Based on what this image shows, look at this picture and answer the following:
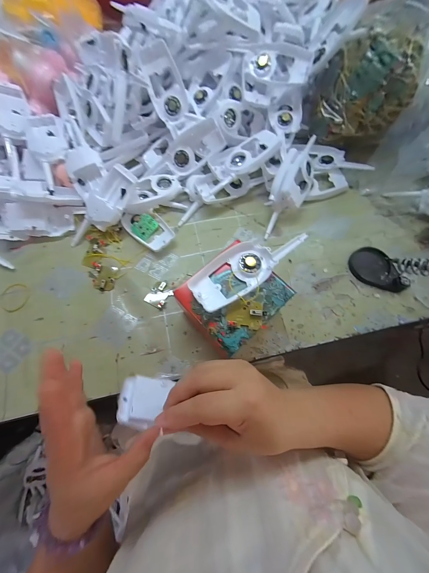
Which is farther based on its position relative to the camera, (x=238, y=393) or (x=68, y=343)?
(x=68, y=343)

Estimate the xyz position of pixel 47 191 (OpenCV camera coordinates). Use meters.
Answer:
(-0.283, -0.162, 0.386)

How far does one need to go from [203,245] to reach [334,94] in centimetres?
36.2

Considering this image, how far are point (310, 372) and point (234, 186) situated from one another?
2.655 feet

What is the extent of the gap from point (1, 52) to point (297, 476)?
2.664 feet

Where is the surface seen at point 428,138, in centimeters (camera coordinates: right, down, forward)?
(30.8, -21.4, 32.8)

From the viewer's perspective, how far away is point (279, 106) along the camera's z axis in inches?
17.36

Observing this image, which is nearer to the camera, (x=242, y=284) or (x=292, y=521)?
(x=292, y=521)

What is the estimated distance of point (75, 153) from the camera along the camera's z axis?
0.41 metres

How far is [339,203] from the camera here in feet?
1.45

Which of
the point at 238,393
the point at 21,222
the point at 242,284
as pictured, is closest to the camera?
the point at 238,393

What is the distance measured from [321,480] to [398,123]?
0.49 metres

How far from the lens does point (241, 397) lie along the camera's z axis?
168mm

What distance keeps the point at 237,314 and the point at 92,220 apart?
1.002 feet

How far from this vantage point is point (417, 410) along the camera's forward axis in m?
0.25

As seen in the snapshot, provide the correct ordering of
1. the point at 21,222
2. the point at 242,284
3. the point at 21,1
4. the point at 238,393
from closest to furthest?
the point at 238,393 → the point at 242,284 → the point at 21,222 → the point at 21,1

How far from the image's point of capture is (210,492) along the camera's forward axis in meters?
0.22

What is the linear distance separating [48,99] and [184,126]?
297 millimetres

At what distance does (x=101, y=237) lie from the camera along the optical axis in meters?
0.41

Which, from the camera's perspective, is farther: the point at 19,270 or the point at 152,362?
the point at 19,270

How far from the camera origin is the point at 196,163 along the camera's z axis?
1.400 ft

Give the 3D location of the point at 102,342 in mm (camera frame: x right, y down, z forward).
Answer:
(-177, 89, 358)

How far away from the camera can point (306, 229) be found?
0.42 m
